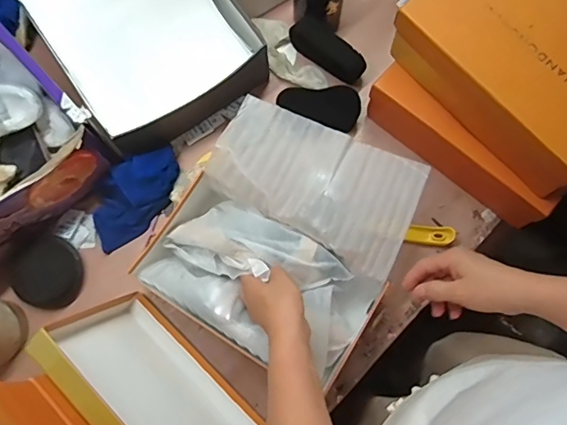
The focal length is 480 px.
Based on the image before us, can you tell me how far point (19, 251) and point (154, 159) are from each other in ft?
0.722

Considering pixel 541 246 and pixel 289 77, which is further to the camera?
pixel 541 246

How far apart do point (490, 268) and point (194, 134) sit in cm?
46.7

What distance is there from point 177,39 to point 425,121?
0.383 meters

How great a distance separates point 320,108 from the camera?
730mm

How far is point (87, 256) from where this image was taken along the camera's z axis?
69.8 centimetres

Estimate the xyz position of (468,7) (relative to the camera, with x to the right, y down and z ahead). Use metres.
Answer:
(0.222, -0.247, 0.575)

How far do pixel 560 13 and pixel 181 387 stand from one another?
661 millimetres

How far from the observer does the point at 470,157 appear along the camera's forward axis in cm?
64.3

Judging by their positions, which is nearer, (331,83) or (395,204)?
(395,204)

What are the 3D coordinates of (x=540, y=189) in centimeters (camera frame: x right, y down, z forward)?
(32.6, -2.9, 60.7)

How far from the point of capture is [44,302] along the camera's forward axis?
67.5 cm

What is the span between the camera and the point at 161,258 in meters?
0.643

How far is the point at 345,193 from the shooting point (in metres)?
0.617

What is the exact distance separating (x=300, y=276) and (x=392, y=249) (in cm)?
12.0

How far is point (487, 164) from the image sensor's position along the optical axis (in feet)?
2.085

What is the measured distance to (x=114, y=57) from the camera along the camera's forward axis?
713 mm

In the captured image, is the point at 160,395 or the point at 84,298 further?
the point at 84,298

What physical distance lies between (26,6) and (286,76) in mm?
388

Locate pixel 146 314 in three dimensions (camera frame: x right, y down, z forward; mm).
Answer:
(-190, 142, 679)

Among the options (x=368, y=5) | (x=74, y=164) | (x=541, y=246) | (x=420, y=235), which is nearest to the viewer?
(x=74, y=164)

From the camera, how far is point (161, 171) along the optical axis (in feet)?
2.248

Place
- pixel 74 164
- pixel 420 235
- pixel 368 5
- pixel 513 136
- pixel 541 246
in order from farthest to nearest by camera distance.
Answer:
pixel 541 246, pixel 368 5, pixel 420 235, pixel 74 164, pixel 513 136
